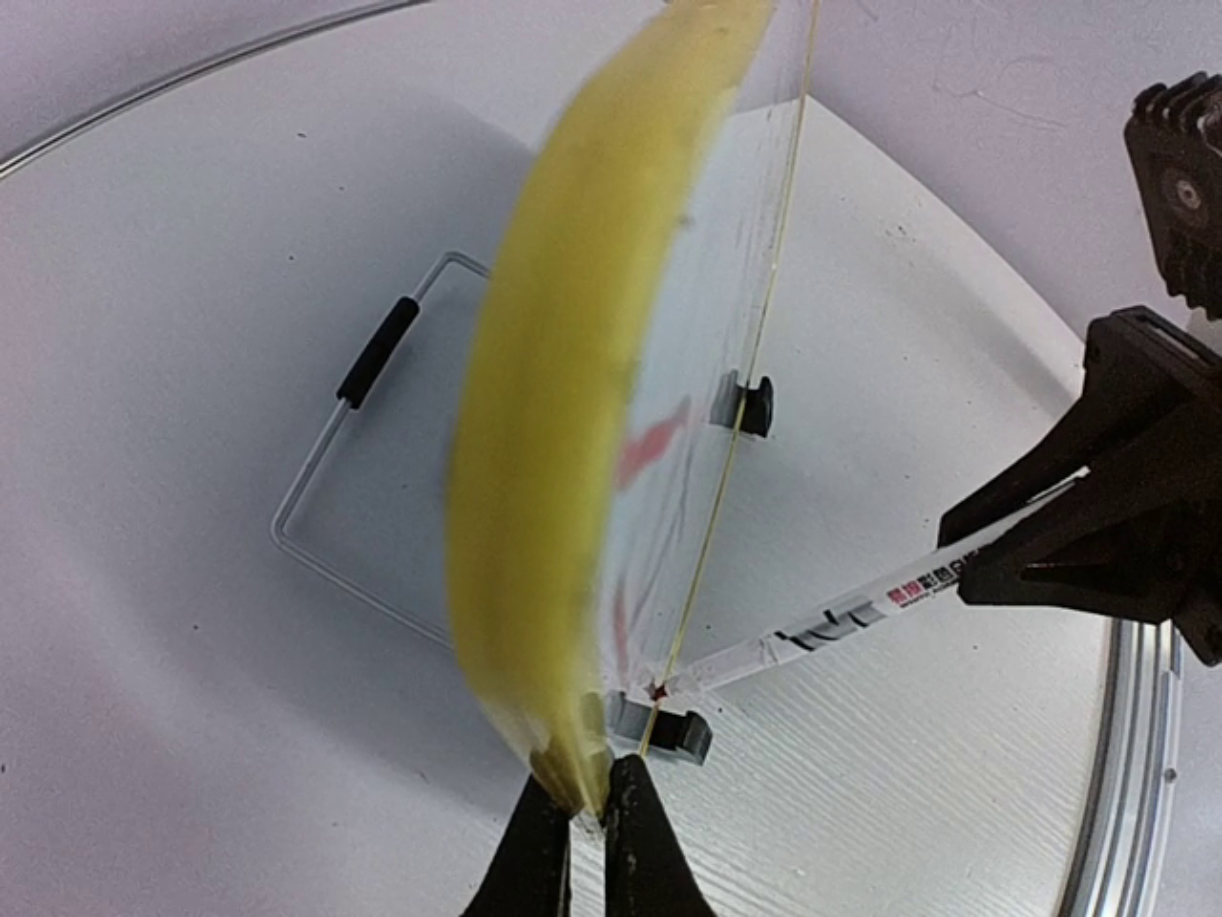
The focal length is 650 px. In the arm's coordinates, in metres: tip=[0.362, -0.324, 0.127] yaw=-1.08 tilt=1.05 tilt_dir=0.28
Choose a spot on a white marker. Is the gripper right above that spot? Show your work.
White marker: at (919, 581)
Where the gripper would land: (474, 794)
Gap right in the image ≈ 0.083 m
Gap up in the image ≈ 0.042 m
Image right, in the arm's axes = (cos(yaw), sin(yaw)) = (cos(-1.08), sin(-1.08)) = (0.471, -0.882)
Image up, in the arm's axes = (-sin(yaw), cos(yaw)) = (0.882, 0.471)
Move = gap right × image right + gap up × image up = 0.083 × (0.471, -0.882) + 0.042 × (0.882, 0.471) = (0.076, -0.053) m
New position = tip + move = (0.362, -0.324) + (0.076, -0.053) = (0.438, -0.377) m
Length of the move = √(0.076² + (-0.053)²) = 0.093 m
Lined up (within 0.02 m)? 0.093 ≥ 0.02, so no
